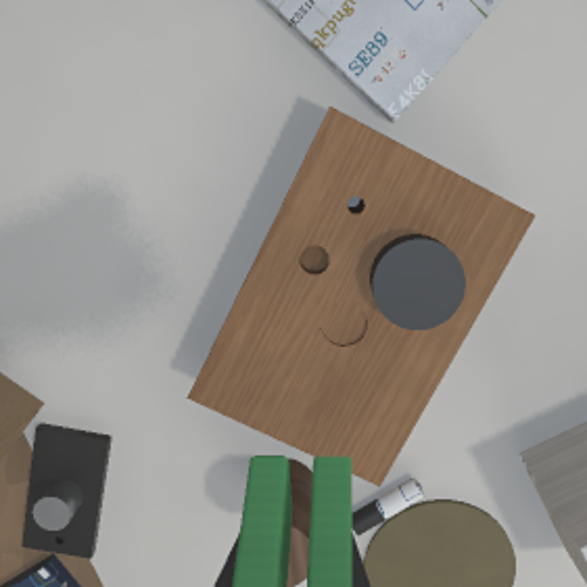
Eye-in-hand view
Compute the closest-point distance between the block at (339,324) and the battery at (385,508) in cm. 2.6 centimetres.
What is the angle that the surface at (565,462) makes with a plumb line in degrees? 0 deg.
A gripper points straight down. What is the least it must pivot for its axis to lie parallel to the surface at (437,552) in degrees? 90 deg.
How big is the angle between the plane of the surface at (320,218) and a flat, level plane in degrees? 0 deg.
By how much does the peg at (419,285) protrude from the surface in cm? 2.0 centimetres.
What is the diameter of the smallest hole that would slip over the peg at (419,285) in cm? 4.7 centimetres.
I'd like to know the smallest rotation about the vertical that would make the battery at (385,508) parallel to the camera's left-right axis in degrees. 34 deg.
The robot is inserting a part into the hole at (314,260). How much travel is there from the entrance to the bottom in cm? 1.1 centimetres.
